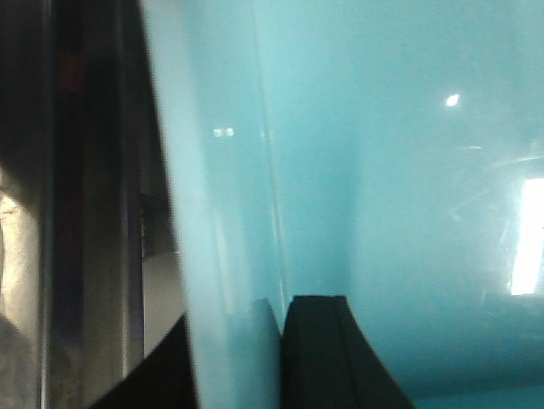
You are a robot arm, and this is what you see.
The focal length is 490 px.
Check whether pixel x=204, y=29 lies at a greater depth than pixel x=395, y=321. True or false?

false

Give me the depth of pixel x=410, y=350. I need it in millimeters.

184

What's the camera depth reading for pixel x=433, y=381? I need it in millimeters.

185

